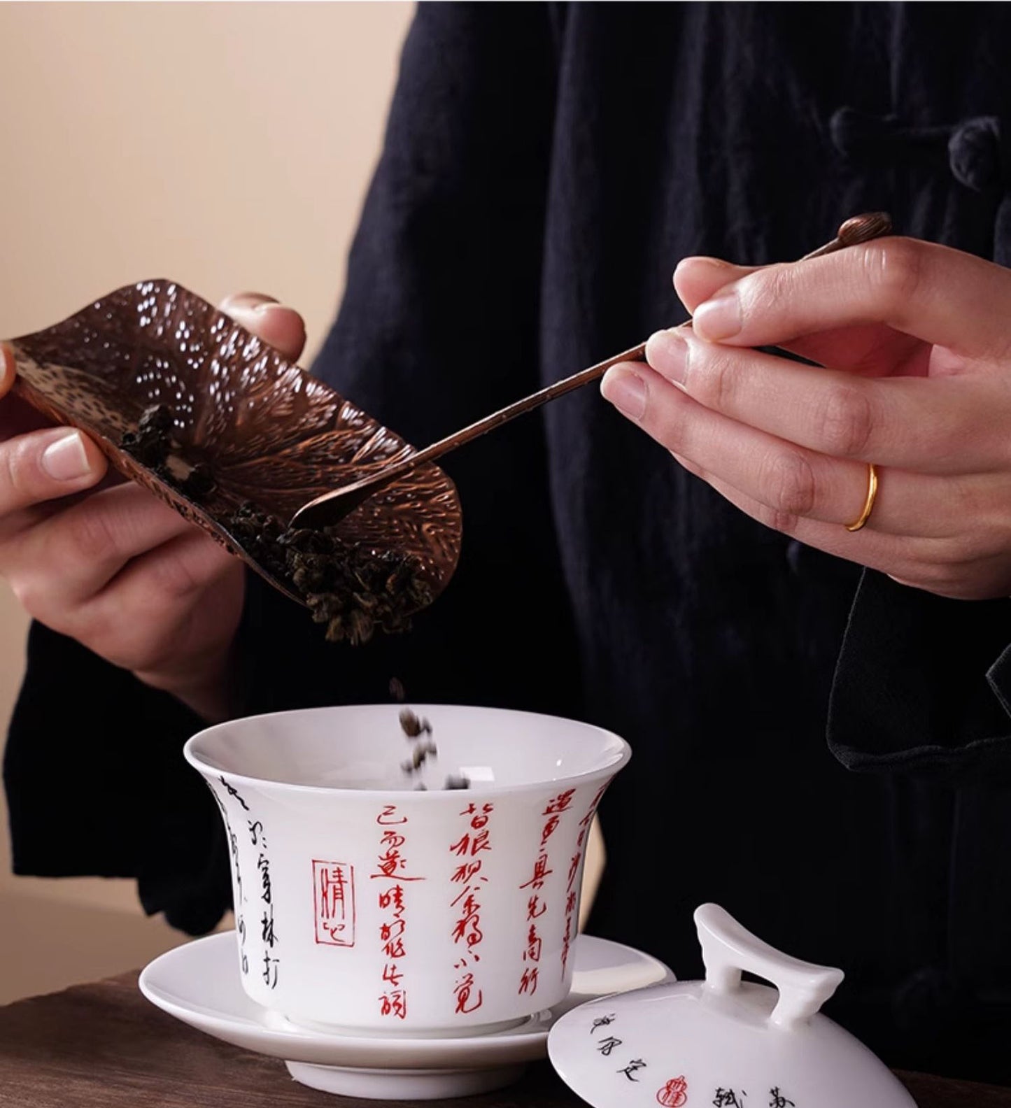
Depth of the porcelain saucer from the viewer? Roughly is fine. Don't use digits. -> Fifty-one centimetres.
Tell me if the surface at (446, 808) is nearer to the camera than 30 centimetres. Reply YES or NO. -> NO.
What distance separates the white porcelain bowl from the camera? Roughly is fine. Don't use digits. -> Fifty-one centimetres.
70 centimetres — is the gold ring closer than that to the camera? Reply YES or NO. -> YES.
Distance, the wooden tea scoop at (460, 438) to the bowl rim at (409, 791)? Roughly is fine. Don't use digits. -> Ten centimetres.
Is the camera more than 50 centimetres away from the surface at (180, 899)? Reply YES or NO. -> YES.
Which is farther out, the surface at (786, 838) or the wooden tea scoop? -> The surface at (786, 838).
